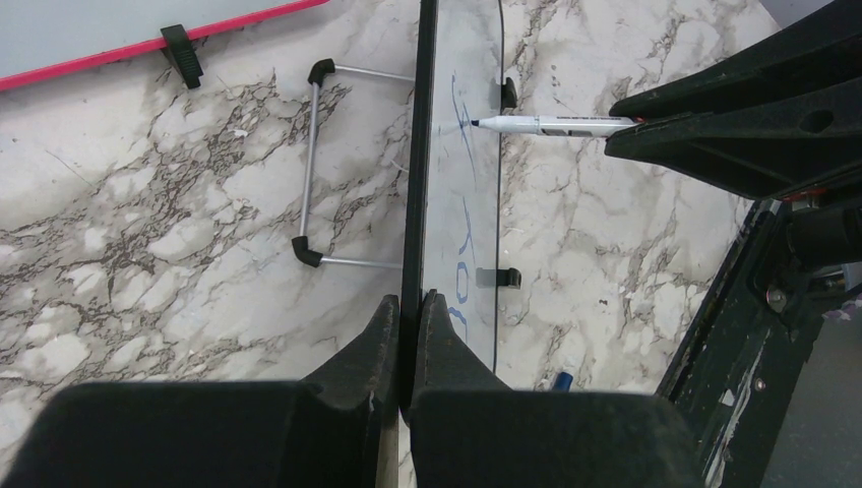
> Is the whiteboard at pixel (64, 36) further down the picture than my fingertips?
no
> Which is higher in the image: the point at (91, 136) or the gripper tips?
the point at (91, 136)
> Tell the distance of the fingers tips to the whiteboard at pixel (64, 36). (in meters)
0.265m
